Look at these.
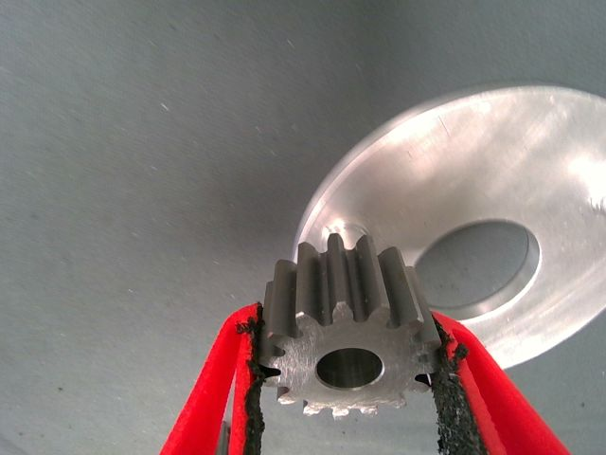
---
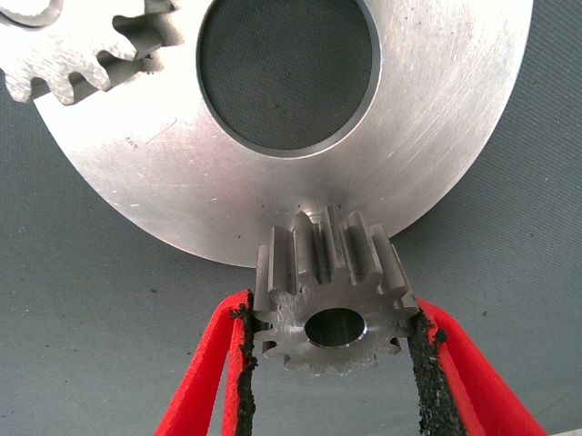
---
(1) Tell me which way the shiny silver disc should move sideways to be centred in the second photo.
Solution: right
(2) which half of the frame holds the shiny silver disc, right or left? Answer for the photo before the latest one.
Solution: right
